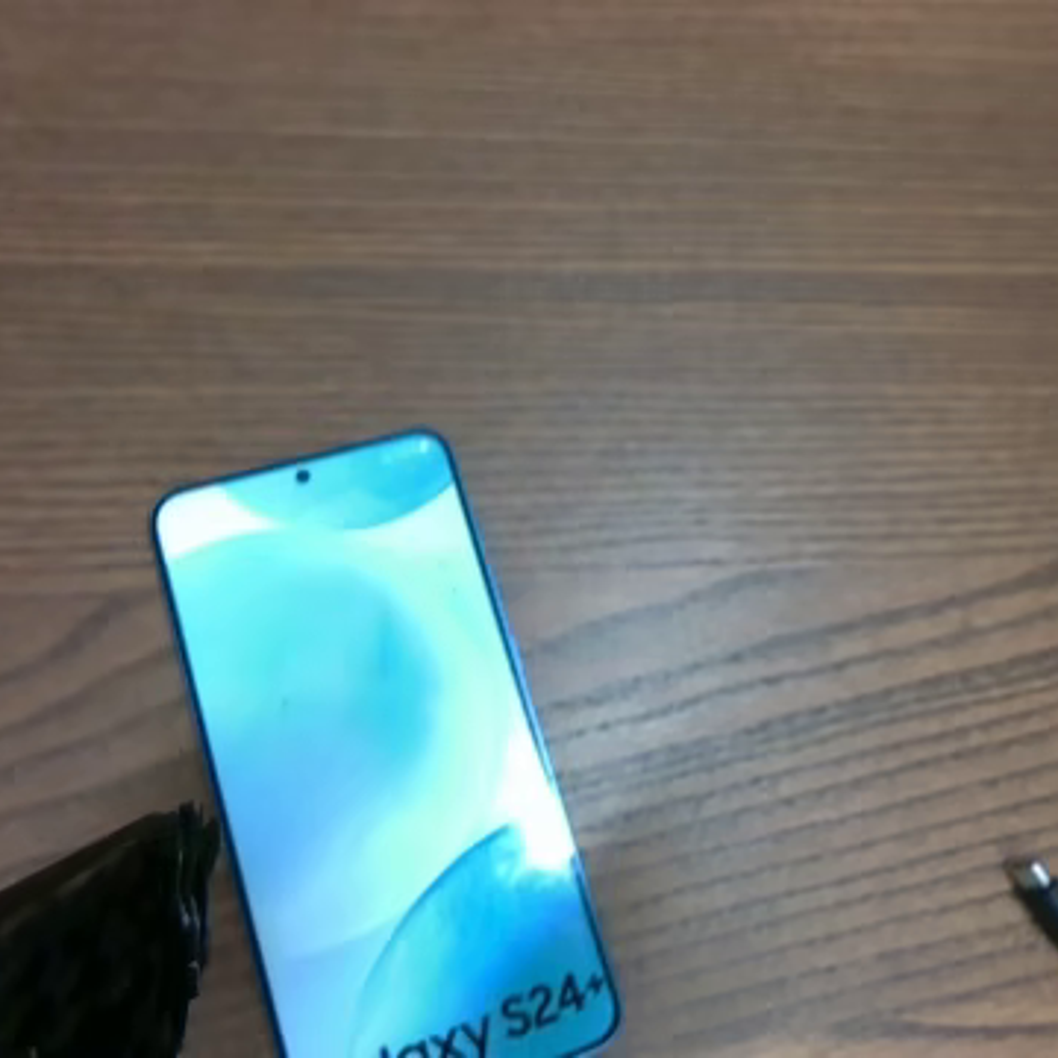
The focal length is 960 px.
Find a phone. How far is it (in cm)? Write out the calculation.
Position in the image: (401, 841)
Edges: (223, 810), (539, 730)
Span in pixels = sqrt((539 - 223)^2 + (810 - 730)^2) = 326 px
Actual span: about 7.4 cm
Depth = focal length * actual span / span in pixels = 960 * 7.4 / 326 = 21.8 cm
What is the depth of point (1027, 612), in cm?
28.3
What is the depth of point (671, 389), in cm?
27.7
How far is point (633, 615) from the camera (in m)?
0.258
